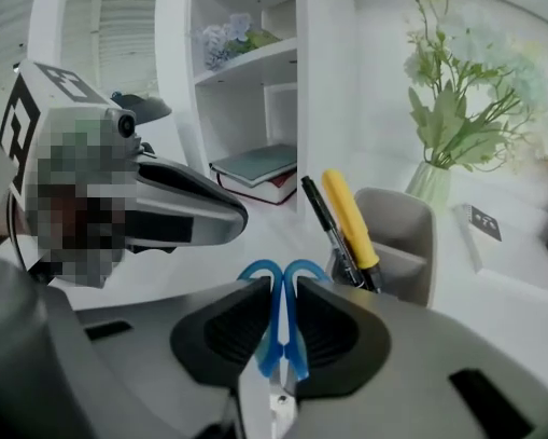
real distance the spot at (233, 133) to the spot at (289, 203) - 25.4 cm.
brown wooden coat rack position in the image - No brown wooden coat rack in this image.
camera range gap the spot at (228, 272) over the grey pen holder at pixel (410, 231) - 5.4 cm.
real distance the pens at pixel (351, 220) to the spot at (196, 183) - 13.1 cm.
